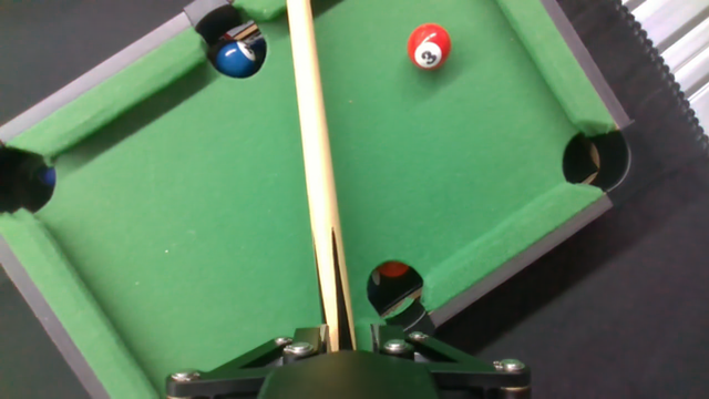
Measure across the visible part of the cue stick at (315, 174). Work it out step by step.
True size ≈ 1.5 cm
Edge pixels: (305, 176), (333, 173)
Size in pixels = √((333 - 305)² + (176 - 173)²) = 28 px
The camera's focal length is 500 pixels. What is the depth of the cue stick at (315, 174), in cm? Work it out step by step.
Depth = focal length × true size / size in pixels = 500 × 1.5 / 28 = 26.8 cm
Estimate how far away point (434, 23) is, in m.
0.304
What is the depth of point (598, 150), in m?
0.323
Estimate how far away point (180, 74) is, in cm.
28.3
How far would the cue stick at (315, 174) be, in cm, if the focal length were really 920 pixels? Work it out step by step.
Depth = focal length × true size / size in pixels = 920 × 1.5 / 28 = 49.3 cm
